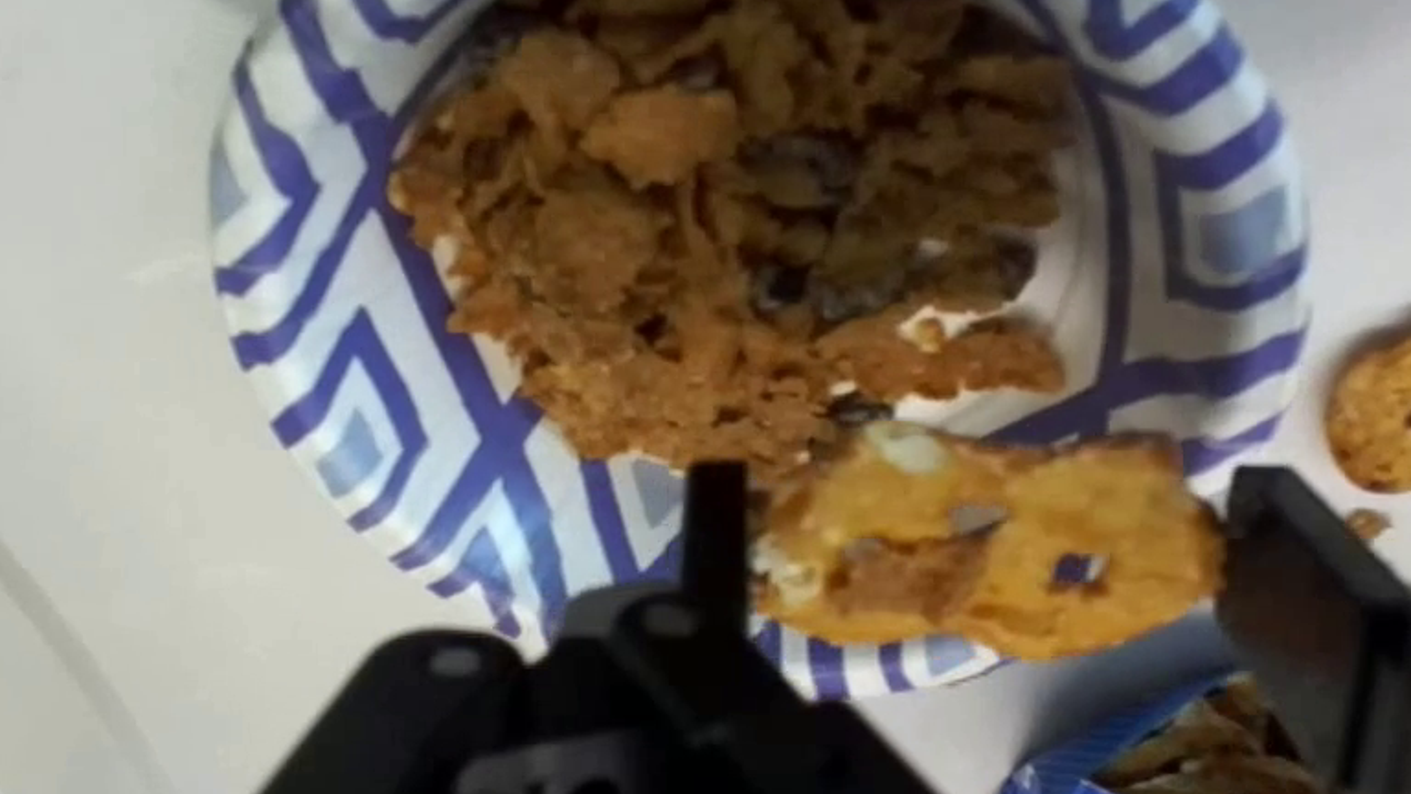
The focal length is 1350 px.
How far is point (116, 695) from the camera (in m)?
0.334
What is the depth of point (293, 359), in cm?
18.8
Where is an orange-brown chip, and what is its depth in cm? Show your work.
Position in the image: (1095, 537)
Edge pixels: (979, 648), (992, 446)
Size in the image = √((992 − 979)² + (648 − 446)²) = 202 px
Physical size ≈ 2.5 cm
Depth = focal length × physical size / size in the image = 1350 × 2.5 / 202 = 16.7 cm
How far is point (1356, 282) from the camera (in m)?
0.208
